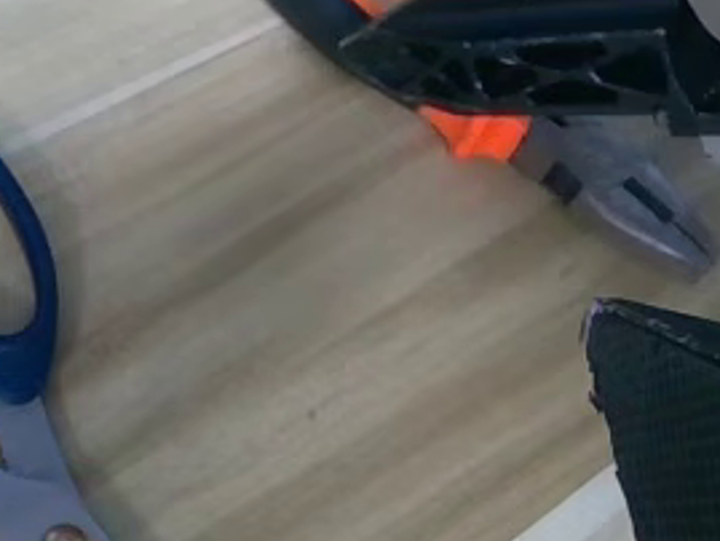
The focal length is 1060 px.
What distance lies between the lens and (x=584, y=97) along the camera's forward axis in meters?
0.229

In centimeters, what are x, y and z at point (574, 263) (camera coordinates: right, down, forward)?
(5.2, -0.2, 27.7)

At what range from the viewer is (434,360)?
25.5 cm

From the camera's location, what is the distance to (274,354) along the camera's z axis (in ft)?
0.800

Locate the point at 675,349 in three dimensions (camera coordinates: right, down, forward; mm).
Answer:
(26, 7, 95)

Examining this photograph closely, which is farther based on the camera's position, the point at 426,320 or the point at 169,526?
the point at 426,320

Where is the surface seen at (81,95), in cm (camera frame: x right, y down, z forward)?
(-6.9, -4.4, 25.7)

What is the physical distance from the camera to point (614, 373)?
108 mm

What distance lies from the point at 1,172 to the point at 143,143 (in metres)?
0.037

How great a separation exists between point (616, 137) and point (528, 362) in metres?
0.068

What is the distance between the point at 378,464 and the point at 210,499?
0.039m

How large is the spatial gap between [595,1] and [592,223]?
8.7 cm

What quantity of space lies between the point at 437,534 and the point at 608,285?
0.263 feet

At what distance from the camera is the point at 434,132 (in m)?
0.282

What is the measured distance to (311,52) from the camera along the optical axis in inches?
11.13

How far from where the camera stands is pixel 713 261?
286 mm

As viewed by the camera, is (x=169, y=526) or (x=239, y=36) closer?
(x=169, y=526)

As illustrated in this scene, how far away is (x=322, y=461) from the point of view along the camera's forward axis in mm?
237

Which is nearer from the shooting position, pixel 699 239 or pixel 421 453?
pixel 421 453

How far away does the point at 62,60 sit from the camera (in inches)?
10.24

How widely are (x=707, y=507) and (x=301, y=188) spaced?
0.603 feet
